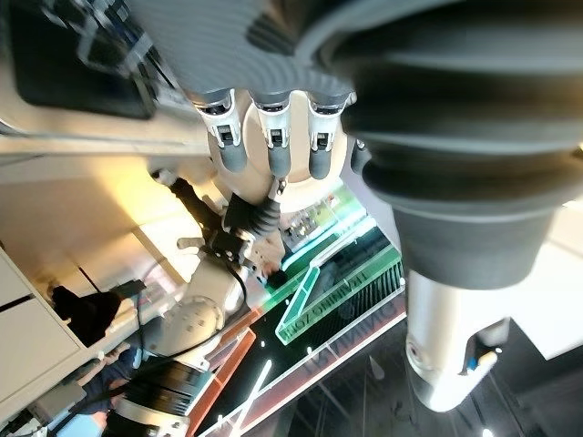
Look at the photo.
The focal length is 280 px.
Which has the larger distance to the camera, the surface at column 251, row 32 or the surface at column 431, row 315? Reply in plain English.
Measured from the camera, the farther of the surface at column 251, row 32 and the surface at column 431, row 315 is the surface at column 431, row 315.

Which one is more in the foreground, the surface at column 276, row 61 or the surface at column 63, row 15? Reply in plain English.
The nearer to the camera, of the surface at column 276, row 61 and the surface at column 63, row 15, is the surface at column 276, row 61.

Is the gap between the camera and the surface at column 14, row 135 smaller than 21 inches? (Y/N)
Y

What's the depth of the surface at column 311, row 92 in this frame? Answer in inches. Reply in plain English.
The range from the camera to the surface at column 311, row 92 is 3.7 inches.

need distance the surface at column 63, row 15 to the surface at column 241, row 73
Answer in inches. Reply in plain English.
distance from the surface at column 63, row 15 to the surface at column 241, row 73 is roughly 11.8 inches

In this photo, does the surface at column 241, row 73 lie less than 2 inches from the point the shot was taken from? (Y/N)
N

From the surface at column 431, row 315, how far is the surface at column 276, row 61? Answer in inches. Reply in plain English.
Measured point to point, the surface at column 431, row 315 and the surface at column 276, row 61 are 3.7 inches apart.

